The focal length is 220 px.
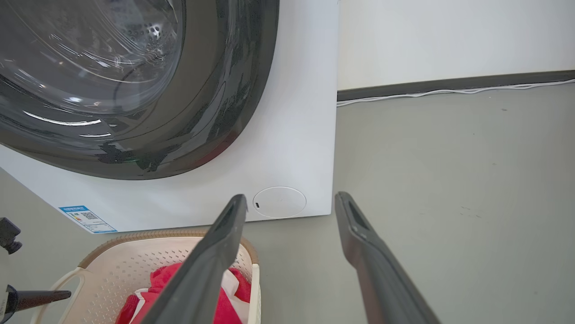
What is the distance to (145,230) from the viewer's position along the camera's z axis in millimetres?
558

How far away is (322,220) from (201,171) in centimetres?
30.0

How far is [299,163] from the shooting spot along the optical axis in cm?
40.0

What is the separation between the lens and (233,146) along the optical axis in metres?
0.367

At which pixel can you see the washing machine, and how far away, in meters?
(297, 112), 0.325 meters

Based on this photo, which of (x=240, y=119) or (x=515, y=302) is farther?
(x=515, y=302)

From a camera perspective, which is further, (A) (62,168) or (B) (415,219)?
(B) (415,219)

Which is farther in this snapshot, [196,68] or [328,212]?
[328,212]

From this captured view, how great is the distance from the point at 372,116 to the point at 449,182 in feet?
1.221

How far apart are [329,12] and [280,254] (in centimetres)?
43.5

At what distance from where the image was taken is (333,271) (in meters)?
0.451

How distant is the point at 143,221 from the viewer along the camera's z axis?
0.525 meters

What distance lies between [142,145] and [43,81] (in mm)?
154

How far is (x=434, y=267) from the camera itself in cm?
43.2

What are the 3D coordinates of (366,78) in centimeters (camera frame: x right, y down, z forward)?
(32.5, -41.7, 88.7)

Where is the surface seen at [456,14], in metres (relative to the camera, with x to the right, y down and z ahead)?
(0.590, -0.577, 0.719)

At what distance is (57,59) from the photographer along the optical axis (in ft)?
0.920

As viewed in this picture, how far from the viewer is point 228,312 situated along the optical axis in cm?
36.8
